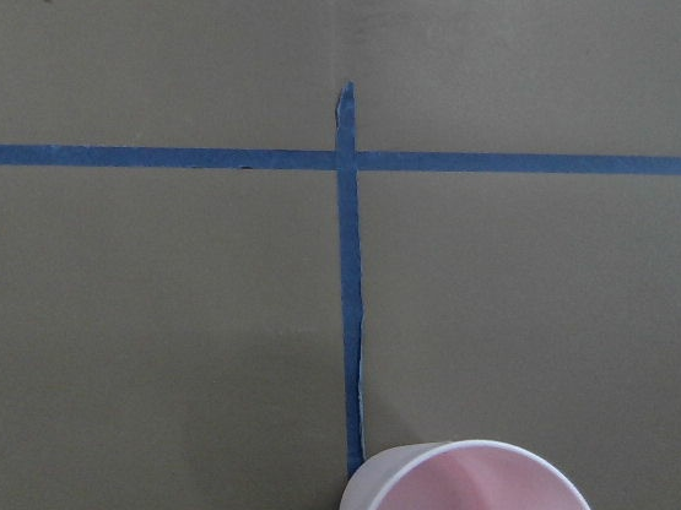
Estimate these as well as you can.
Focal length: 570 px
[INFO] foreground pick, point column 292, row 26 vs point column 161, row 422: point column 161, row 422
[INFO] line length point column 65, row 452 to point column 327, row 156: 7 in
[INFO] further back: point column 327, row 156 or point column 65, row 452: point column 327, row 156
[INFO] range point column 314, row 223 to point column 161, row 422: 4 in
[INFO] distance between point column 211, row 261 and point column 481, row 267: 5 in
